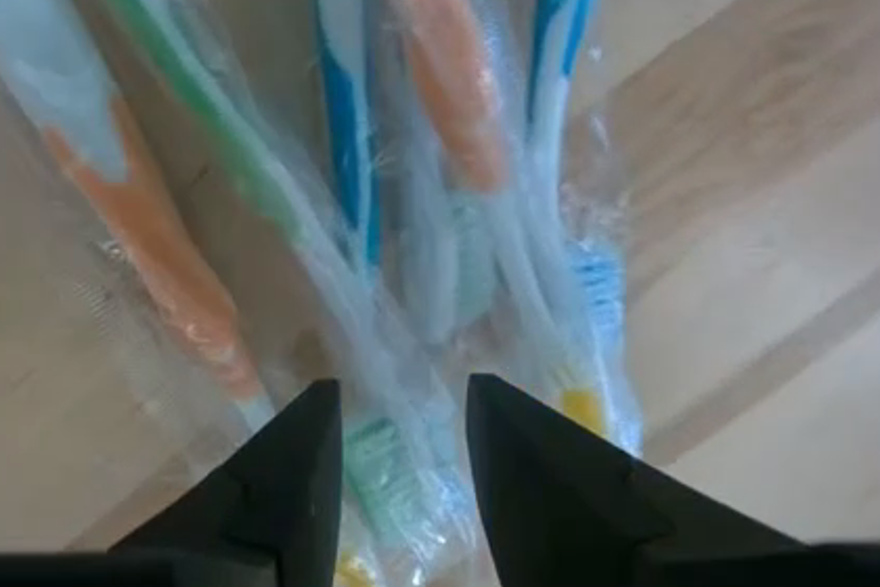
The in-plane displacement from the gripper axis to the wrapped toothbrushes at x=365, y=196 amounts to 0.007 m left and 0.028 m up.
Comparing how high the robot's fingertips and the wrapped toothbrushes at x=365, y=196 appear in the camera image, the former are lower.
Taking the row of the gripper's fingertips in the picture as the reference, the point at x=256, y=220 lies above it.
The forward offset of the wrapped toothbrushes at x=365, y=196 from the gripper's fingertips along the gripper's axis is 0.013 m.
